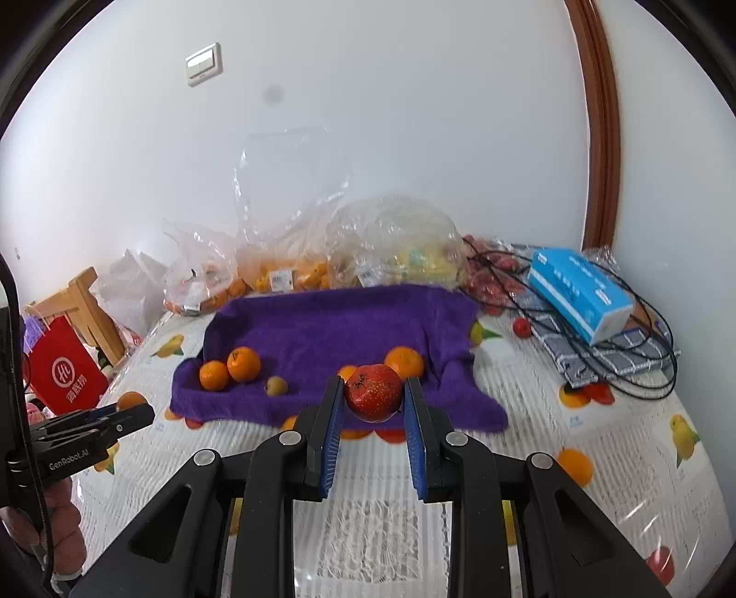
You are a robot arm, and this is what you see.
Advising a photographer using on-camera flash on two matching objects: which risks being overexposed, the blue tissue pack or the small red fruit at (x=374, y=387)? Answer: the small red fruit
Does the blue tissue pack fall inside the left half of the frame? Answer: no
Pushing the blue tissue pack away from the small red fruit at (x=374, y=387): left or right, camera view? Answer: right
Is the claim 'the blue tissue pack is nearer the camera than the small red fruit at (x=374, y=387)' true? Answer: no
